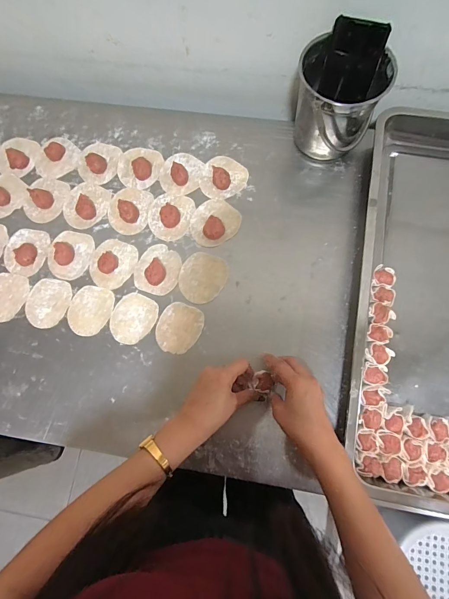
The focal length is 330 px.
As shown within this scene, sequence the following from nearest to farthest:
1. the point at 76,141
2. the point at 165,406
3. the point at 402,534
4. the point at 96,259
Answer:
the point at 165,406
the point at 96,259
the point at 76,141
the point at 402,534

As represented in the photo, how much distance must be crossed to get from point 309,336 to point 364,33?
43.5 cm

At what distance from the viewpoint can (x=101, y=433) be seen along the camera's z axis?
47.3 centimetres

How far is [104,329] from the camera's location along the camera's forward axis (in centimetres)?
51.4

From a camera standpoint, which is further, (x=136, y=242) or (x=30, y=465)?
(x=30, y=465)

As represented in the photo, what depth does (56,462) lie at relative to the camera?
1197 mm

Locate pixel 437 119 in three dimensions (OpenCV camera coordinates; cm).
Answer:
(35.1, -29.6, 53.5)

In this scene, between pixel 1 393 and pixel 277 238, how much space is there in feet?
1.625

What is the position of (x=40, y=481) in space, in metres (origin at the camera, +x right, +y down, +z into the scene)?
(-0.676, 0.665, 1.192)

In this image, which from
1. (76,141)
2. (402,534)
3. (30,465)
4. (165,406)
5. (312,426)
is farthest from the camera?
(30,465)

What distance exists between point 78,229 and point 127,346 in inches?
8.87

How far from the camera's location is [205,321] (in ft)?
1.674

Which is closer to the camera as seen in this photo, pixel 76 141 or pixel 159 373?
pixel 159 373

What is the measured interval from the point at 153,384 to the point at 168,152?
408mm

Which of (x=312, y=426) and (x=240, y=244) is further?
(x=240, y=244)

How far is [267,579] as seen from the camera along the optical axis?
0.680ft

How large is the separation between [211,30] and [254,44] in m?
0.071

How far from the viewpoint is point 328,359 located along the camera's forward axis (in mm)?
492

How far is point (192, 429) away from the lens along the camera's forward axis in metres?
0.394

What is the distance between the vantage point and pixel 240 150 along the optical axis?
586mm

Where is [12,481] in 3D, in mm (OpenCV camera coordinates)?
(-773, 662, 1186)

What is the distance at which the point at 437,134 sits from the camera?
55.0 cm

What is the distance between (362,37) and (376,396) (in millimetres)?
500
